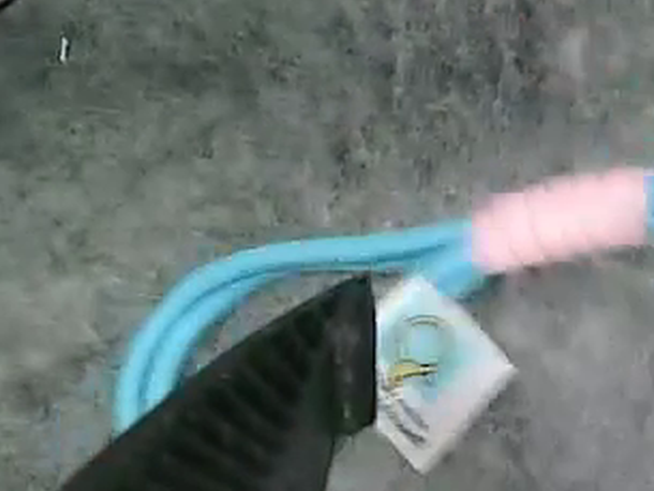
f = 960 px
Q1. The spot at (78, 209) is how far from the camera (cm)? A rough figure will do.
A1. Roughly 22 centimetres from the viewpoint.

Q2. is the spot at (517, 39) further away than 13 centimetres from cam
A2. Yes.

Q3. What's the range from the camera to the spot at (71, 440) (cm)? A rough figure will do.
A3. 22 centimetres from the camera.

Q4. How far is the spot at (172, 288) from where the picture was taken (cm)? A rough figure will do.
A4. The camera is 22 centimetres from the spot at (172, 288).

